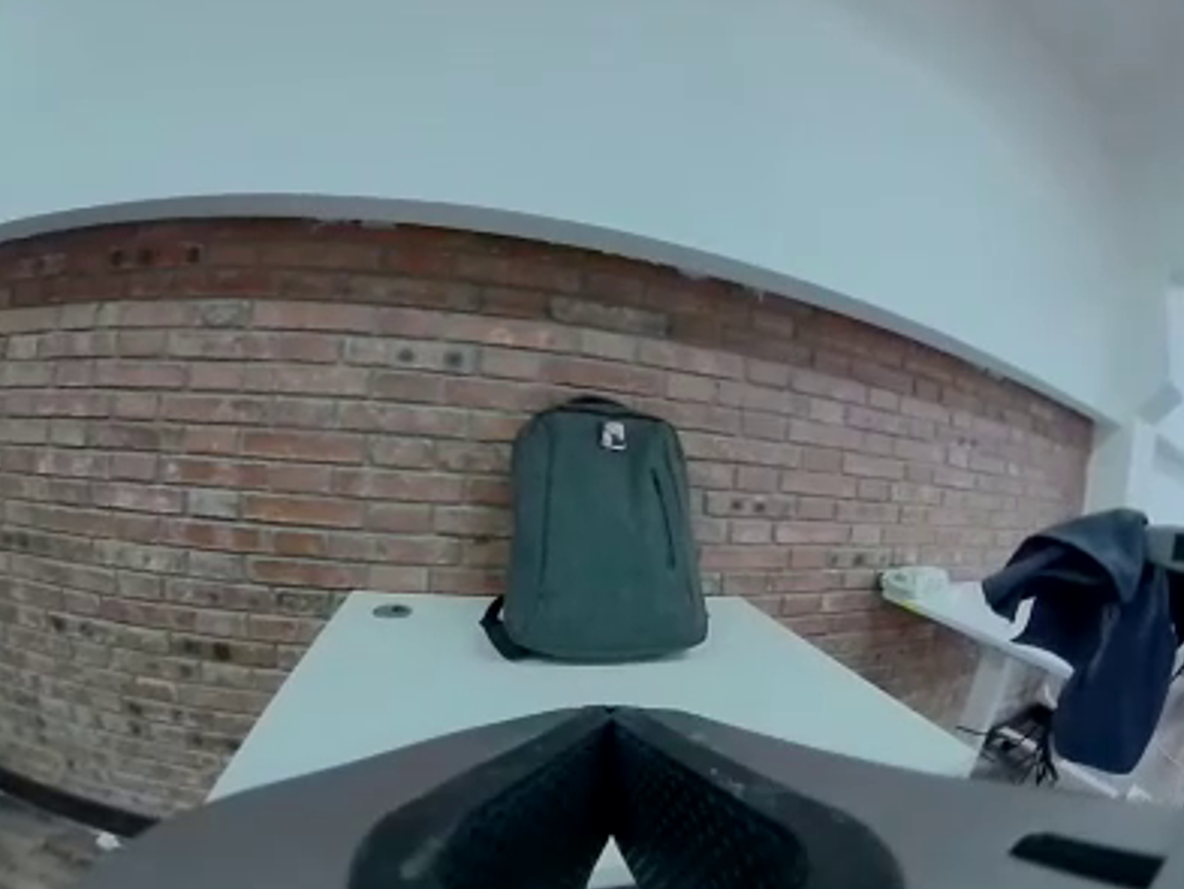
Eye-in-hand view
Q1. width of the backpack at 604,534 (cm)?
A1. 26.3 centimeters

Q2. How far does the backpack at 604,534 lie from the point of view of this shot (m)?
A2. 0.620 meters

